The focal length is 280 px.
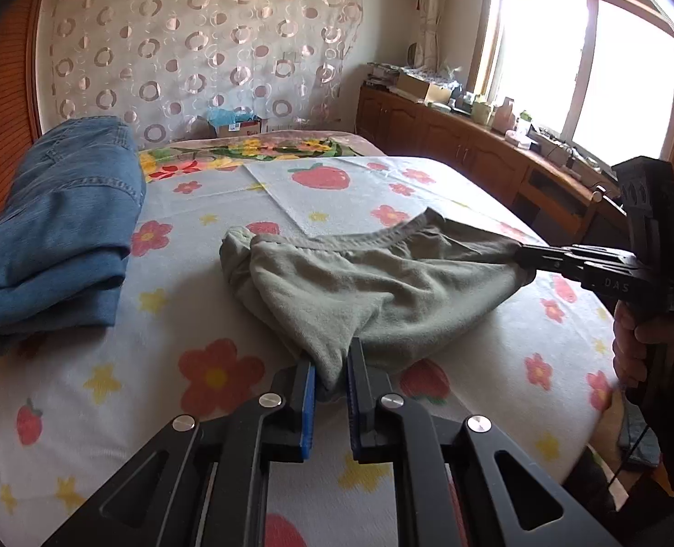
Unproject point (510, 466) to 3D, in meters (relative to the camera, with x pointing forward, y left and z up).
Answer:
(0.047, -0.043, -0.047)

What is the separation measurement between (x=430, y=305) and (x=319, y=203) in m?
0.19

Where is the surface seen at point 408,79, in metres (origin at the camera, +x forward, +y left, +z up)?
(1.521, -0.480, 1.299)

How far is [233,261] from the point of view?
17.6cm

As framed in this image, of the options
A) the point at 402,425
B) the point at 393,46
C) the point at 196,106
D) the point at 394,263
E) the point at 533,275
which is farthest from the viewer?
the point at 393,46

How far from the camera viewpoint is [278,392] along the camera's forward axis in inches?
3.16

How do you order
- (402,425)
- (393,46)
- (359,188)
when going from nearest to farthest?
(402,425) → (359,188) → (393,46)

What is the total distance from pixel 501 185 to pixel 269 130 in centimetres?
155.4

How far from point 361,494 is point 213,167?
110.2 centimetres

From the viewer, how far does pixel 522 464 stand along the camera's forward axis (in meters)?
0.04

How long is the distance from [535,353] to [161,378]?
10.74 inches

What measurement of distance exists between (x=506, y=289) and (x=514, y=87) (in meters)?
1.97

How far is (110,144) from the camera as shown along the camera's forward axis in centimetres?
16.5

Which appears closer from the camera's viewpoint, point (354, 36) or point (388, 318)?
point (388, 318)

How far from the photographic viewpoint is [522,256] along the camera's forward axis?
192 mm

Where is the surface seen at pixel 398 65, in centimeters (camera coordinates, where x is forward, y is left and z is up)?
(182.7, -51.8, 171.5)

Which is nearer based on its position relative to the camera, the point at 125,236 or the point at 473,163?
the point at 125,236

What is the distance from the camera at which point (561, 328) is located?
0.21 metres

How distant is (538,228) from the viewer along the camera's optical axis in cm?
131.4

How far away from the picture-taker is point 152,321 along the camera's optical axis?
162 millimetres

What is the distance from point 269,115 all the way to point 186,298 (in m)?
1.96

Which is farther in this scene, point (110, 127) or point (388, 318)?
point (110, 127)

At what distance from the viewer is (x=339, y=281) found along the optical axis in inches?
5.69
